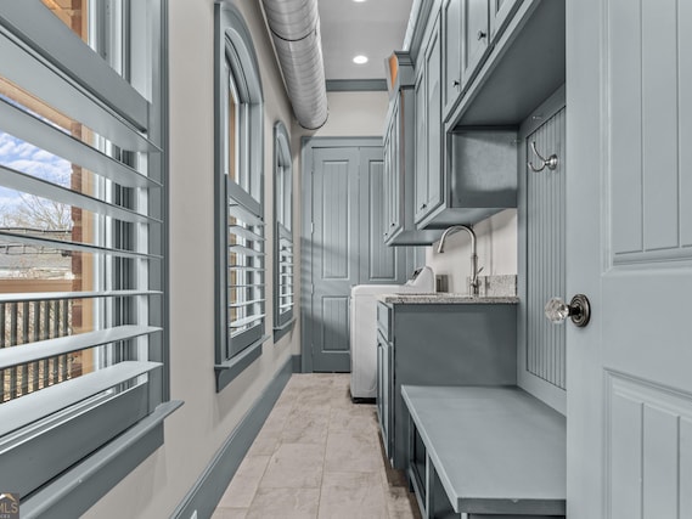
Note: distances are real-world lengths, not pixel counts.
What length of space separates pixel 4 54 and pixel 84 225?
50cm

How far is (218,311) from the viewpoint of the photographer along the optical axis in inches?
82.1

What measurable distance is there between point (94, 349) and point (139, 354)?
0.13 meters

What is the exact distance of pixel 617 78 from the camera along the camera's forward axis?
799mm

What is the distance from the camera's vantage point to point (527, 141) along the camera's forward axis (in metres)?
2.00

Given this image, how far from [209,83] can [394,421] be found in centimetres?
179

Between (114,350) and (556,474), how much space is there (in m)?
1.21

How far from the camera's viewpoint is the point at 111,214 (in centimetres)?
110

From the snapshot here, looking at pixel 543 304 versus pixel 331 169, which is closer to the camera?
pixel 543 304

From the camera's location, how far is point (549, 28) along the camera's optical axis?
1231mm

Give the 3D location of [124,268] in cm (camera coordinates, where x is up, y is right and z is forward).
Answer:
(-2, -63, 131)

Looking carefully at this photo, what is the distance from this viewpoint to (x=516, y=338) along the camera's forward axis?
208 centimetres

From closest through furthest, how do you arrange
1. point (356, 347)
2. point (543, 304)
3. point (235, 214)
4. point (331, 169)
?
point (543, 304), point (235, 214), point (356, 347), point (331, 169)

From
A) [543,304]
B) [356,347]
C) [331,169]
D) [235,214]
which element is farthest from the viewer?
[331,169]

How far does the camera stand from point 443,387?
2082mm

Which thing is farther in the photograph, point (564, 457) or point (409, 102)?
point (409, 102)

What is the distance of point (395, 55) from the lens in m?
3.18

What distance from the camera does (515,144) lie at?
2095 mm

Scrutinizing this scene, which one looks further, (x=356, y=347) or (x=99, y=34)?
(x=356, y=347)

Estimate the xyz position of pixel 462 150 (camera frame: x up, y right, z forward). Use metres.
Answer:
(0.50, 0.53, 2.16)

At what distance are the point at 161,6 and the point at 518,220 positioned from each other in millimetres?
1605

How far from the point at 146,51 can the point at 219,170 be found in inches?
30.6

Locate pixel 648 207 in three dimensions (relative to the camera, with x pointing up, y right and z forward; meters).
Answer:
(0.08, 0.46, 0.73)
